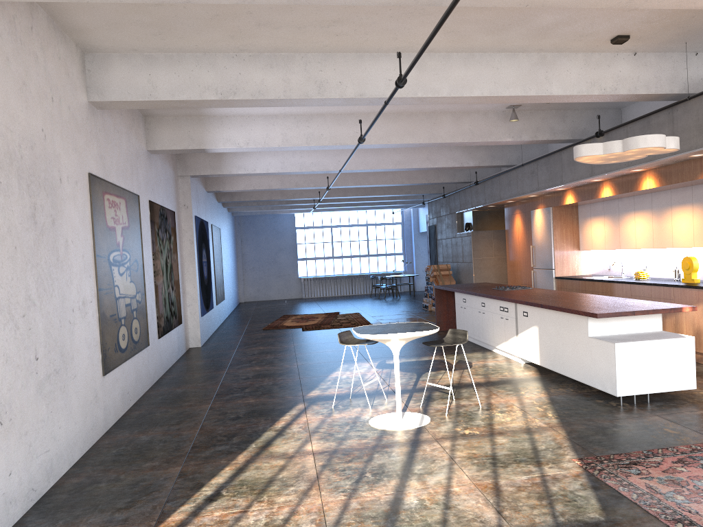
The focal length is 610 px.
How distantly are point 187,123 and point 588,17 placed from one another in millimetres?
6000

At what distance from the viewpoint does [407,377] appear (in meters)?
8.28

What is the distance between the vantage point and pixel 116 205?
7262 millimetres

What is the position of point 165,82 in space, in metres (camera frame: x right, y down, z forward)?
(-2.28, -2.08, 6.51)

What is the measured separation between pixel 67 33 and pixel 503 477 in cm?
562

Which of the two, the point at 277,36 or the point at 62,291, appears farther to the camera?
the point at 277,36

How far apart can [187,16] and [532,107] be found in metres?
6.19

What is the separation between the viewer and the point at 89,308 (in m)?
6.04

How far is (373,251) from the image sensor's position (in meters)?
26.2

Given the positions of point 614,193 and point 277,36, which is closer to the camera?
point 277,36

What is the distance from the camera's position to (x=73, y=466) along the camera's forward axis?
529 cm

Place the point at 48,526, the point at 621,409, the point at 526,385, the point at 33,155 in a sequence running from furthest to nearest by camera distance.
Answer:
the point at 526,385
the point at 621,409
the point at 33,155
the point at 48,526

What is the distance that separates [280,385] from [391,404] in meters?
1.97

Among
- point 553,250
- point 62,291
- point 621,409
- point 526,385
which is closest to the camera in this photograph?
point 62,291

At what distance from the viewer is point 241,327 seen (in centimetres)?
1554

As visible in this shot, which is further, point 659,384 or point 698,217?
point 698,217

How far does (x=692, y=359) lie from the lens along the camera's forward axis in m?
6.34

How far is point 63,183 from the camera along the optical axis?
18.1 ft

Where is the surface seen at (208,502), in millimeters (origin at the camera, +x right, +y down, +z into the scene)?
(-1201, 1607, 4323)

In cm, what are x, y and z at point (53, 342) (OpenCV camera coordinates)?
(-268, 55, 503)

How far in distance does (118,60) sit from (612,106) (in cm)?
777

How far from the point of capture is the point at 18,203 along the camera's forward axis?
14.8 ft

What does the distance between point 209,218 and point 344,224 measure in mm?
10894
